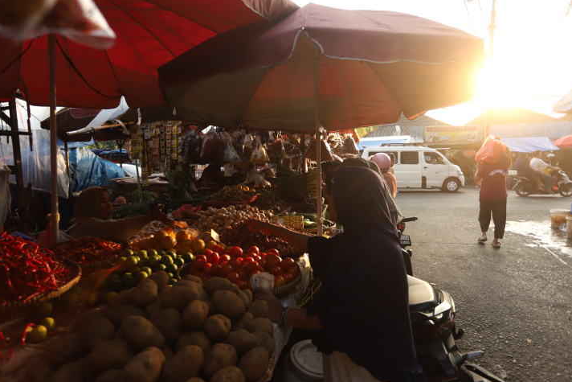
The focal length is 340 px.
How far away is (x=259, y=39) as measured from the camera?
2.50 meters

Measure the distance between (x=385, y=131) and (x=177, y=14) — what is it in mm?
32167

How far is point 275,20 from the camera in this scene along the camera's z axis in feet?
8.98

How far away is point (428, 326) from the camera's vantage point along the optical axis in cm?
222

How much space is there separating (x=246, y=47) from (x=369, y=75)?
2088 mm

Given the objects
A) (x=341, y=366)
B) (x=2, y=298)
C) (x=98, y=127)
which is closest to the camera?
(x=2, y=298)

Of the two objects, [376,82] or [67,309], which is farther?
[376,82]

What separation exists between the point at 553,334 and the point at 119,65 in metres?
5.60

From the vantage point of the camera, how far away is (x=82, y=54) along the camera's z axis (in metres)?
3.59

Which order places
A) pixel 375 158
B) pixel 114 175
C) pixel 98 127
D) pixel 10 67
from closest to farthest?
1. pixel 10 67
2. pixel 375 158
3. pixel 98 127
4. pixel 114 175

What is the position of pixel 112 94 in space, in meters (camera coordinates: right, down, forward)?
(-2.05, -1.14, 4.04)

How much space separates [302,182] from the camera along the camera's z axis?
690 cm

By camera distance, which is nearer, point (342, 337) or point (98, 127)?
point (342, 337)

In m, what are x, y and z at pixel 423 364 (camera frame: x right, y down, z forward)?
(0.87, 1.09, 2.17)

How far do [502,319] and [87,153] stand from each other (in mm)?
14416

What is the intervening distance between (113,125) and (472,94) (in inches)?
353

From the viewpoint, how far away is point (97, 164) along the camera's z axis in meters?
13.6

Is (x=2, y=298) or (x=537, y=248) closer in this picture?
(x=2, y=298)

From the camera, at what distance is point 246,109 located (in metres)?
4.80

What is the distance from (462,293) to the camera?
4.86 m

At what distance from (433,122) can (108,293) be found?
102 ft

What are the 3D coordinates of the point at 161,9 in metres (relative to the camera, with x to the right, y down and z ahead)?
(-1.13, -1.65, 3.10)

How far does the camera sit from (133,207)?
6.97 m
